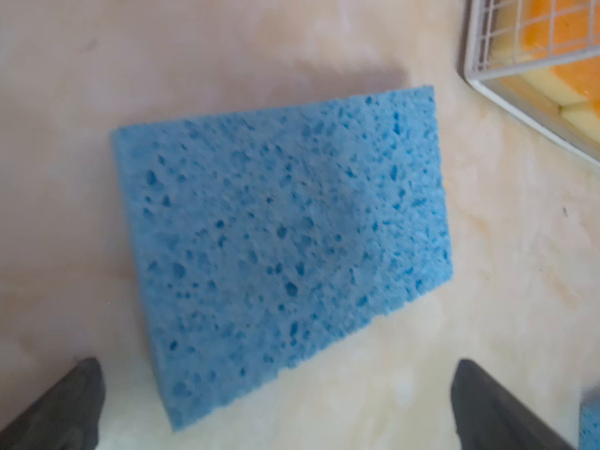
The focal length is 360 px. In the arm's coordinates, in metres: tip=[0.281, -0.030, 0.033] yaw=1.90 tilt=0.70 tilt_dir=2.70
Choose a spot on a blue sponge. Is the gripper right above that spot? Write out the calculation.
Blue sponge: pixel (279, 243)
Going straight down, the gripper lands at: (250, 361)
Error right in the image: about 0.010 m
Error up in the image: about 0.032 m
Image right, in the arm's axes = (cos(yaw), sin(yaw)) = (cos(1.90), sin(1.90)) = (-0.323, 0.946)
Image up, in the arm's axes = (-sin(yaw), cos(yaw)) = (-0.946, -0.323)
Move = error right * image right + error up * image up = 0.010 * (-0.323, 0.946) + 0.032 * (-0.946, -0.323) = (-0.034, -0.001) m
Goal = tip + move = (0.281, -0.030) + (-0.034, -0.001) = (0.247, -0.031) m
Distance to move = sqrt((-0.034)^2 + (-0.001)^2) = 0.034 m
Lined up (within 0.02 m)? 0.034 >= 0.02, so no
